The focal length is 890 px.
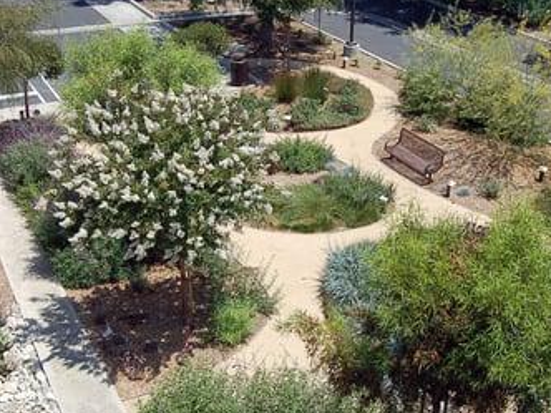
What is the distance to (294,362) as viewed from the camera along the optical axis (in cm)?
1355

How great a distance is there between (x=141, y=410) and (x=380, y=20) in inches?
934

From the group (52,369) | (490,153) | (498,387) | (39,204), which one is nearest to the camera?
(498,387)

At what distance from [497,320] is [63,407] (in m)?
7.08

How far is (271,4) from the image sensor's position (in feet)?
82.7

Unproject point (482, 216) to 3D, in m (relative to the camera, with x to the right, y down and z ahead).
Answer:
(4.32, 0.21, 18.42)

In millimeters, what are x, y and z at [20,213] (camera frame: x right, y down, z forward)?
(-5046, 135, 18125)

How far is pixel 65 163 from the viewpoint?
13.6 m

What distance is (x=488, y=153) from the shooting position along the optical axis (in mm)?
20878

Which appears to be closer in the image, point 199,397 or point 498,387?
point 498,387

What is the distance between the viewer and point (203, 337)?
46.9 feet

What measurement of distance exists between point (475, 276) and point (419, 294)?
1.85ft

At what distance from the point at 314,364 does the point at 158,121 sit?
427 cm

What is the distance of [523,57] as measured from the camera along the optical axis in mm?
23717

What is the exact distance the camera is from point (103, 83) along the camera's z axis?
56.5 ft

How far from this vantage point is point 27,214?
58.6ft

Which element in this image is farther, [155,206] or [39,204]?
[39,204]

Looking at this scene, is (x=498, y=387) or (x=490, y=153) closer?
(x=498, y=387)

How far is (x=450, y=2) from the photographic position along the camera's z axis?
116ft

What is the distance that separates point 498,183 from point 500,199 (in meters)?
0.60

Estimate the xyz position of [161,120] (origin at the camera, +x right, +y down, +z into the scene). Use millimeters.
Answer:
(-1632, -1244, 13037)

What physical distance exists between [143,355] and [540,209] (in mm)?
8989

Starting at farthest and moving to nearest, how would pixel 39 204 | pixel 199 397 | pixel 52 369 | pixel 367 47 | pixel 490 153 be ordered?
pixel 367 47 > pixel 490 153 > pixel 39 204 > pixel 52 369 > pixel 199 397
